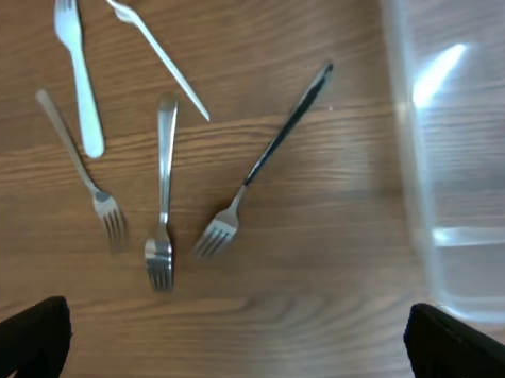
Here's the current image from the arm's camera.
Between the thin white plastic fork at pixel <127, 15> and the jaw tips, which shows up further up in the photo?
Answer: The thin white plastic fork at pixel <127, 15>
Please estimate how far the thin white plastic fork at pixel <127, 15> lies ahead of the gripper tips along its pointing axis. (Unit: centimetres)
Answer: Approximately 27.5 cm
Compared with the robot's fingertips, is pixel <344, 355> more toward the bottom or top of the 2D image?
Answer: Bottom
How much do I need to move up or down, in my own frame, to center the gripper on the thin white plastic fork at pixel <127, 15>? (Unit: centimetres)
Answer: Up by 7.9 cm
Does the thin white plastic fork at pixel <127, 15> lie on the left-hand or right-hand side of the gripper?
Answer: Left
